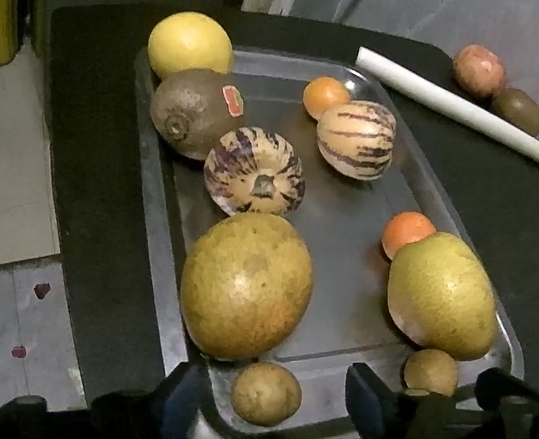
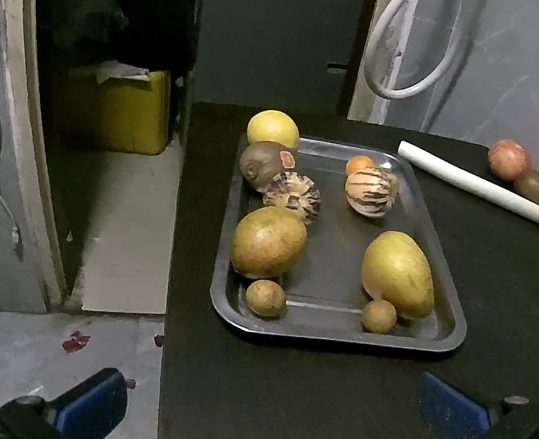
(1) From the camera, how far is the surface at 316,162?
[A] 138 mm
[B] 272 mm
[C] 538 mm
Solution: [C]
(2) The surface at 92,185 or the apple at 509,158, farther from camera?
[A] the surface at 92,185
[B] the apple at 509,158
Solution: [A]
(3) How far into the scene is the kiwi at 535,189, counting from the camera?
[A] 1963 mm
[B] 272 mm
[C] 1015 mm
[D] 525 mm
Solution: [D]
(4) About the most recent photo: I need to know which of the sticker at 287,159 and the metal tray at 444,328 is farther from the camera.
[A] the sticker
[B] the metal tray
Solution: [A]
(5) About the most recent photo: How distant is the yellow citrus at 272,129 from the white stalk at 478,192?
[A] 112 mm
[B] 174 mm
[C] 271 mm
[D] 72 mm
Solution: [C]
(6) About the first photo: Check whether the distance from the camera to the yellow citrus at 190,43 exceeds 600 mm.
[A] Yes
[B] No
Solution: [B]
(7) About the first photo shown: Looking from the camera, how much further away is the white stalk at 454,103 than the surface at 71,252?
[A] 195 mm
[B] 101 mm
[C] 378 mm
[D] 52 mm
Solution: [A]
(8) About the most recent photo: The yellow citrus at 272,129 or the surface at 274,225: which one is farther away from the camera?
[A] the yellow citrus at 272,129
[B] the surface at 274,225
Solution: [A]
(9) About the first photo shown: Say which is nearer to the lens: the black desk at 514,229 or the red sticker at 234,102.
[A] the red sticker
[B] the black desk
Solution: [A]
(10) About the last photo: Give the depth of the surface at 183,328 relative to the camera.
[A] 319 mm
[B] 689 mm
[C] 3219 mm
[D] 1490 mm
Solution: [A]
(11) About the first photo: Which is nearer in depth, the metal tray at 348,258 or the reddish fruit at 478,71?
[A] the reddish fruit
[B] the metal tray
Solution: [B]
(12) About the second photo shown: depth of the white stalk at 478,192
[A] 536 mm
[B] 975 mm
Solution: [A]
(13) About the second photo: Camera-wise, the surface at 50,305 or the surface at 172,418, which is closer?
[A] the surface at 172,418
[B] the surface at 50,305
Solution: [A]
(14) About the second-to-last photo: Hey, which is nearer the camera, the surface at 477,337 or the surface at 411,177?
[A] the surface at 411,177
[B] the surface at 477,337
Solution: [B]
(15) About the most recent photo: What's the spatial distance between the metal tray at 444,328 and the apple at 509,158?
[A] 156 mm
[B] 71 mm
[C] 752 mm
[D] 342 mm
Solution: [D]
